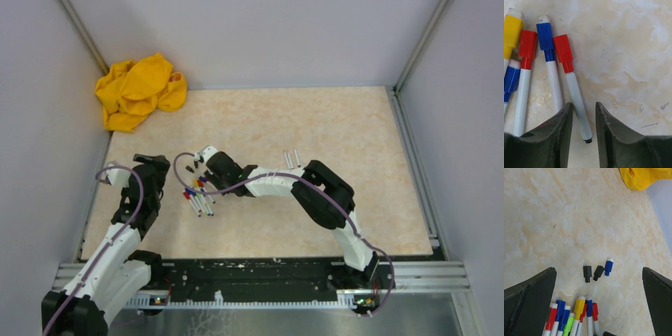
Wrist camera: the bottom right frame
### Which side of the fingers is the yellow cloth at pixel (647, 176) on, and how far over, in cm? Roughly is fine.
right by 14 centimetres

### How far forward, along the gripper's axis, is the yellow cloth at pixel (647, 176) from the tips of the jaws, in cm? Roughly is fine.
about 36 centimetres

